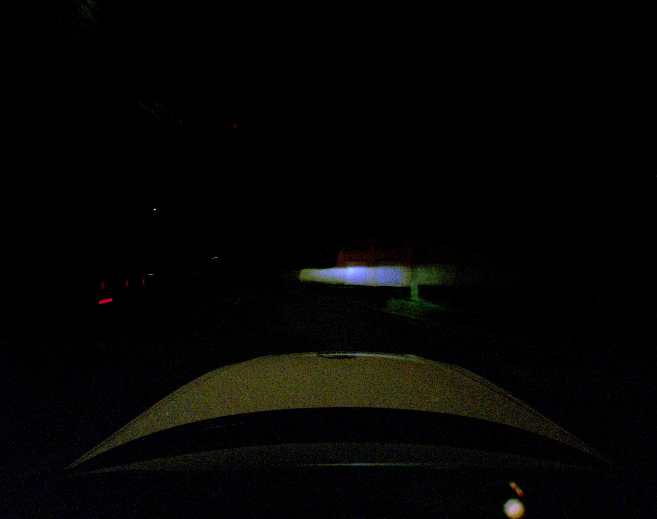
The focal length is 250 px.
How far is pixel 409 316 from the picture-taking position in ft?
22.9

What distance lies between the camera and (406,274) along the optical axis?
17202 mm

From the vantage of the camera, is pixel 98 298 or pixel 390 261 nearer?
pixel 98 298

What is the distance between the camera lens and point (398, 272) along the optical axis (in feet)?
59.5

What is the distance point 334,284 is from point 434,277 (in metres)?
8.86

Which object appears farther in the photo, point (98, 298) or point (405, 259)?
point (405, 259)

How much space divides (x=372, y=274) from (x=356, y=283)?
2.17 meters

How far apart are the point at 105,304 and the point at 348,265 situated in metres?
18.0

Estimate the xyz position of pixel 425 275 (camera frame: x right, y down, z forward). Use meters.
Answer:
(6.17, 1.13, 16.40)

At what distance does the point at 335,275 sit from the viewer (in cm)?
2199

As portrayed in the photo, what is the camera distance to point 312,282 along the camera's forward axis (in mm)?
24118

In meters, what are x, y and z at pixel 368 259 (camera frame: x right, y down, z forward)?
(2.82, 0.15, 19.55)

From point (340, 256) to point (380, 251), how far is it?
411 cm

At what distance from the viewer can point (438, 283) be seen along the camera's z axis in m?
15.6

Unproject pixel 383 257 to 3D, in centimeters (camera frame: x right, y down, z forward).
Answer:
(382, -1, 1859)

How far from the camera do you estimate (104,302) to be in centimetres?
404

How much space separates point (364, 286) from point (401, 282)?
335cm

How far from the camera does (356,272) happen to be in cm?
2091

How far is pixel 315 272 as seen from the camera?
24000 millimetres

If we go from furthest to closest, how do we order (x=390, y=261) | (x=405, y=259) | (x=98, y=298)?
(x=390, y=261)
(x=405, y=259)
(x=98, y=298)

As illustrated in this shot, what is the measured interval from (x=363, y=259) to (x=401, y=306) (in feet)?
39.6

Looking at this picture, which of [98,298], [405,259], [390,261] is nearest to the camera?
[98,298]
